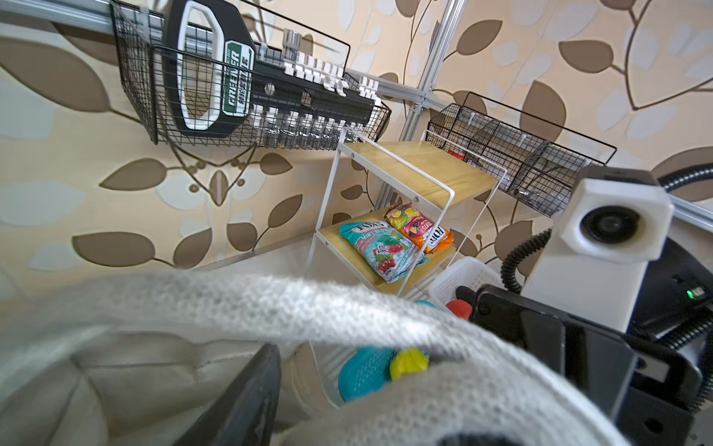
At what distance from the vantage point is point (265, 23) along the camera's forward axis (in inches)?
16.14

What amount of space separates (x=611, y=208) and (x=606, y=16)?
2.193 ft

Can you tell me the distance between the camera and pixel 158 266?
501mm

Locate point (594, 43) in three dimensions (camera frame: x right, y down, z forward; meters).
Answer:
(0.503, -0.353, 0.523)

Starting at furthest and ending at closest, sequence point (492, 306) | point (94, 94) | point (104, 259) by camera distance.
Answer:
point (104, 259) > point (94, 94) > point (492, 306)

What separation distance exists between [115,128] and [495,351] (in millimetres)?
500

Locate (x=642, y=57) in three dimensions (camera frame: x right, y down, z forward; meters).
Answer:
(0.556, -0.301, 0.482)

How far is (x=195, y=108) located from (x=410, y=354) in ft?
1.520

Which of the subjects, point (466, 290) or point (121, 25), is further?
point (466, 290)

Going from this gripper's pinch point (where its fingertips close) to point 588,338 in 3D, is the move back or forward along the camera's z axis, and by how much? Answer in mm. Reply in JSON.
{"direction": "forward", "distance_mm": 29}

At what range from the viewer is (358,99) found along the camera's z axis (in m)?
0.405

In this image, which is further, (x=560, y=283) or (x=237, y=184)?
(x=237, y=184)

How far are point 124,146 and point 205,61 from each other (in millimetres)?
231

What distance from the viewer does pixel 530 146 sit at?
24.11 inches

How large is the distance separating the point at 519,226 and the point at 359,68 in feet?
1.907

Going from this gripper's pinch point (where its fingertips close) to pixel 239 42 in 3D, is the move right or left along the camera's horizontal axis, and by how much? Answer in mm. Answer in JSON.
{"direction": "left", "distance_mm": 123}

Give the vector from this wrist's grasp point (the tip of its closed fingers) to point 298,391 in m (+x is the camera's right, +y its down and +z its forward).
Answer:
(-0.041, 0.065, 0.088)

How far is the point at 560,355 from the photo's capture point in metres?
0.116

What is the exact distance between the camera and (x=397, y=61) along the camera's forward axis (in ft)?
2.169

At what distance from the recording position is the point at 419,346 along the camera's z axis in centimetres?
6.9

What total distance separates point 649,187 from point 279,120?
35.1cm

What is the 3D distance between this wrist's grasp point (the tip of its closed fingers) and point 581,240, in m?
0.130

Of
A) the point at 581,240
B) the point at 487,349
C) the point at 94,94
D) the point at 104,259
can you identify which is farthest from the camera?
the point at 104,259

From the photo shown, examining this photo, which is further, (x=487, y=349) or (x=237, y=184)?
(x=237, y=184)

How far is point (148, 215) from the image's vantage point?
0.441 m

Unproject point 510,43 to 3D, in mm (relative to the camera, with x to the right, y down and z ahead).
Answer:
(389, -421, 624)

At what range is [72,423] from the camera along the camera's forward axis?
14.1cm
